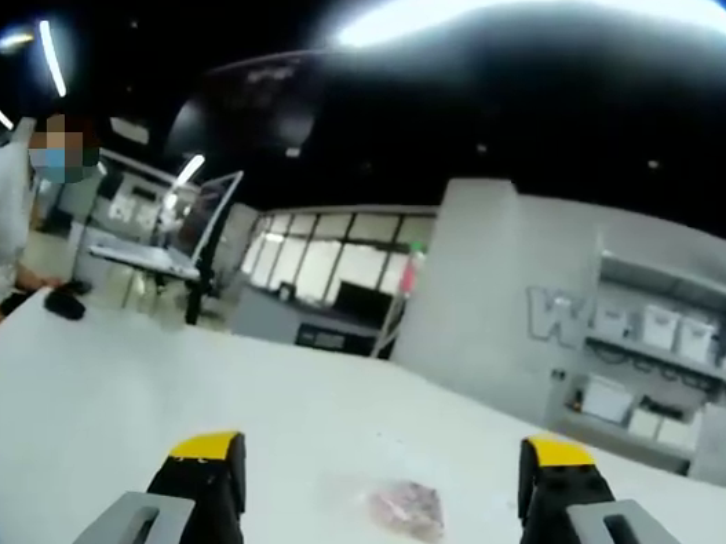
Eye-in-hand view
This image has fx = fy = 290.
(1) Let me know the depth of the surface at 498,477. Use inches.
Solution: 13.2in.
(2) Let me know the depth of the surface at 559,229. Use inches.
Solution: 90.0in.
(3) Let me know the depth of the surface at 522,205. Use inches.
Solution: 100.9in.
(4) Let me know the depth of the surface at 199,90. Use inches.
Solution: 28.6in.
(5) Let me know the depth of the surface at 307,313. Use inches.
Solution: 89.8in.
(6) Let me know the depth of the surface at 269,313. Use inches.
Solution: 94.8in.
